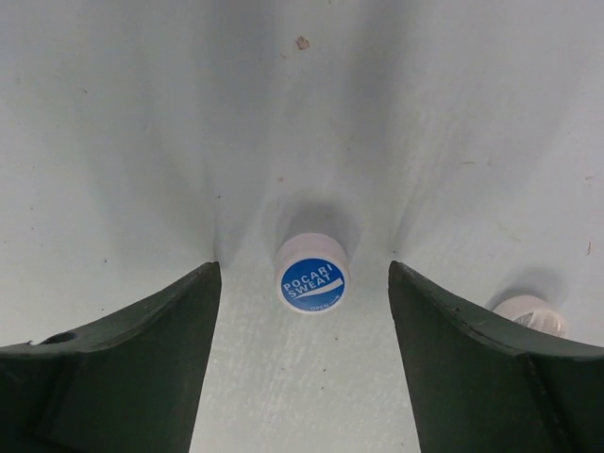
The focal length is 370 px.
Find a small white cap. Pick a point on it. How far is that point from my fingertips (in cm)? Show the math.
Where the fingertips would meet: pixel (303, 270), depth ≈ 14.9 cm
Small white cap: pixel (531, 311), depth ≈ 16.3 cm
Forward = object depth − fingertip depth = 16.3 − 14.9 = 1.4 cm
Right of the fingertips ≈ 10.2 cm
Down from the fingertips ≈ 2.0 cm
Total distance = √(forward² + right² + down²) = √(1.4² + 10.2² + 2.0²) = 10.5 cm
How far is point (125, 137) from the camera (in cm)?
13.0
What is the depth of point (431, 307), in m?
0.097
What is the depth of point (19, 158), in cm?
13.3
